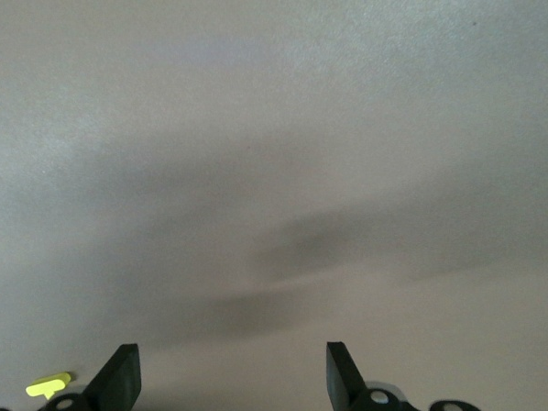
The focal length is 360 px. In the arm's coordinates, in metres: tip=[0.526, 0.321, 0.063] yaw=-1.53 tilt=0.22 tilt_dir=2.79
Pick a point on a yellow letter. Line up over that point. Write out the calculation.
Yellow letter: at (49, 385)
Where the gripper would land: (247, 282)
Offset right in the image ≈ -0.144 m
Offset up in the image ≈ -0.083 m
Image right, in the arm's axes = (cos(yaw), sin(yaw)) = (cos(-1.53), sin(-1.53)) = (0.041, -0.999)
Image up, in the arm's axes = (-sin(yaw), cos(yaw)) = (0.999, 0.041)
Move = offset right · image right + offset up · image up = -0.144 · (0.041, -0.999) + (-0.083) · (0.999, 0.041) = (-0.089, 0.140) m
Target = tip + move = (0.526, 0.321) + (-0.089, 0.140) = (0.437, 0.461) m
Length of the move = √((-0.089)² + 0.140²) = 0.166 m
Lined up before moving (within 0.02 m)? 0.166 ≥ 0.02, so no
